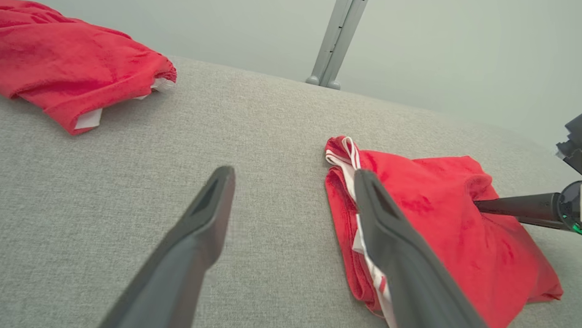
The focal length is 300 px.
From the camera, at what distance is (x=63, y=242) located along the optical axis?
0.625 feet

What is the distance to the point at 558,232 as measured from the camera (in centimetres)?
36.8

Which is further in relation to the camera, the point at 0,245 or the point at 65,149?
the point at 65,149

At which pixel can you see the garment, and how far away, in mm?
(432, 227), 274 mm

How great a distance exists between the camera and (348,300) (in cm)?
22.3

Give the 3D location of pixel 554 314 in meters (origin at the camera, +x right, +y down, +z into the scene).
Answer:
(0.250, 0.143, 0.275)

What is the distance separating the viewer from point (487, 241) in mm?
285

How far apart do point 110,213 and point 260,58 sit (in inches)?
27.60

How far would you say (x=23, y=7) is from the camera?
10.86 inches

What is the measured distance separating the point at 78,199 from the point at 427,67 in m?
0.956

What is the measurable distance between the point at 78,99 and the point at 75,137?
1.40 inches

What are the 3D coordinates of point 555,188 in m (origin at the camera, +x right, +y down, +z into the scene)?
(0.414, 0.038, 0.459)

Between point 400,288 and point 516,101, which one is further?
point 516,101

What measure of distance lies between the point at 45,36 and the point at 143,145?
0.128 m

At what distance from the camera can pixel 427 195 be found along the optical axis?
0.975 feet

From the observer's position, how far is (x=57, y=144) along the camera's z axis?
24.4 cm

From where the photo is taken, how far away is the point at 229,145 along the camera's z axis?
302 millimetres

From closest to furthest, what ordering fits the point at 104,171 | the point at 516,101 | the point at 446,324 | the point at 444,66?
the point at 446,324 < the point at 104,171 < the point at 444,66 < the point at 516,101
